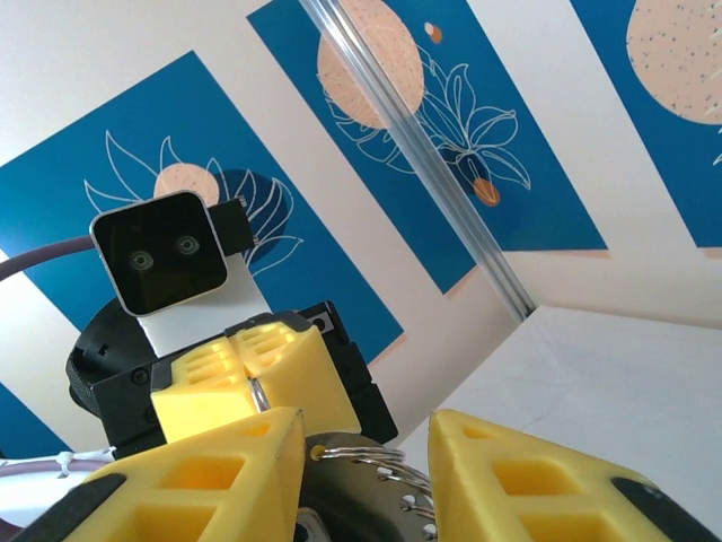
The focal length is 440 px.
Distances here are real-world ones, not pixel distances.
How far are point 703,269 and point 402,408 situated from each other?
53.7cm

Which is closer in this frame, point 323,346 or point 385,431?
point 323,346

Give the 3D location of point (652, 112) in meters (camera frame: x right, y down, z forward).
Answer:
(0.311, -0.168, 0.465)

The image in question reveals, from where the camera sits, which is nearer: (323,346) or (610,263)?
(323,346)

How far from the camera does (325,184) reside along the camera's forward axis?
79.7cm

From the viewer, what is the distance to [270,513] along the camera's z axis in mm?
66

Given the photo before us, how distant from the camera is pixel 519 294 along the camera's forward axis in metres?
0.908

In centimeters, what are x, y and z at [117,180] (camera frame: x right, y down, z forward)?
(-37.5, -14.2, 68.6)

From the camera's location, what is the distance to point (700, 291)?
565mm

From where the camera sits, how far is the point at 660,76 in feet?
1.431

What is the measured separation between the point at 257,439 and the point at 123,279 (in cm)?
11.9

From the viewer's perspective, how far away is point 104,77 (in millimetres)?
673

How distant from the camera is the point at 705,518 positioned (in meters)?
0.410

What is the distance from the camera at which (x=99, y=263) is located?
0.681m

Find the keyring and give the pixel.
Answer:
[363,455]

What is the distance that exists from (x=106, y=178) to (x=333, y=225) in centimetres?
37.0

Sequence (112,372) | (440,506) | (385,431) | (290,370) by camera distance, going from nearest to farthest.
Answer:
(440,506), (290,370), (385,431), (112,372)

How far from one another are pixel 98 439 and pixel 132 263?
66.6 centimetres
